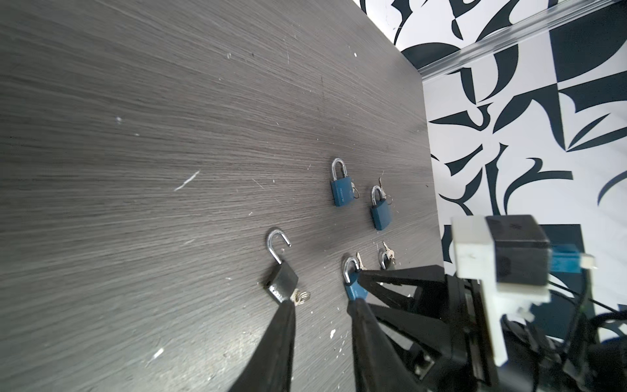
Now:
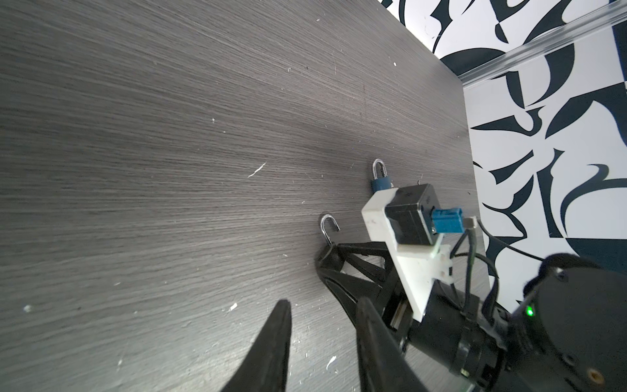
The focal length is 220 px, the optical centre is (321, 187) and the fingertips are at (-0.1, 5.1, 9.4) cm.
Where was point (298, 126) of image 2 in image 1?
[242, 125]
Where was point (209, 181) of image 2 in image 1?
[115, 200]
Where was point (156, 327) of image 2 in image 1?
out of view
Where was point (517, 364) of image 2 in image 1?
out of view
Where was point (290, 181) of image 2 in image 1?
[233, 191]
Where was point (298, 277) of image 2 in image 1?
[245, 300]
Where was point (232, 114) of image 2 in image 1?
[147, 111]
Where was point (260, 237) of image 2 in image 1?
[194, 262]
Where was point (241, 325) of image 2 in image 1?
[170, 373]
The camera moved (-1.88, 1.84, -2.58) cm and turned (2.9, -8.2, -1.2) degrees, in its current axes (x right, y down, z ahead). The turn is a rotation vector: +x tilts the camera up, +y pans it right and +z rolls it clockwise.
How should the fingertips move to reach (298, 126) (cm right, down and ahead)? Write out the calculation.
Same point in image 1: (242, 125)
Lens distortion: small
Without the rotation = (242, 125) rotated by (-2.9, 8.2, 1.2) degrees = (278, 138)
Shift in x = 278 − 298 = -20 px
Pixels from centre = 278 − 321 = -43 px
Depth = (focal length × move right − pixels from centre × move ahead) ÷ shift = (220 × (-1.88) − (-43) × (-2.58)) ÷ (-20) = (-413.6 − 110.94) ÷ (-20) = -524.54 ÷ (-20) = 26.2 cm
Right of the camera ≈ -2.7 cm
Down from the camera ≈ -6.8 cm
Offset = (right, down, depth) − fingertips = (-2.7, -6.8, 26.2) − (-0.1, 5.1, 9.4) = (-2.6, -11.9, 16.8) cm
Between the fingers? no
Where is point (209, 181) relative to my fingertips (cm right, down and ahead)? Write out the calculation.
Same point in image 1: (115, 200)
Lens distortion: small
Without the rotation = (115, 200) rotated by (-2.9, 8.2, 1.2) degrees = (167, 206)
Shift in x = 167 − 209 = -42 px
Pixels from centre = 167 − 321 = -154 px
Depth = (focal length × move right − pixels from centre × move ahead) ÷ shift = (220 × (-1.88) − (-154) × (-2.58)) ÷ (-42) = (-413.6 − 397.32) ÷ (-42) = -810.92 ÷ (-42) = 19.3 cm
Right of the camera = (x − centre x) × depth ÷ focal length = (209 − 321) × 19.3 ÷ 220 = -9.8 cm
Down from the camera = (y − centre y) × depth ÷ focal length = (181 − 187) × 19.3 ÷ 220 = -0.5 cm
Offset = (right, down, depth) − fingertips = (-9.8, -0.5, 19.3) − (-0.1, 5.1, 9.4) = (-9.7, -5.6, 9.9) cm
Between the fingers? no
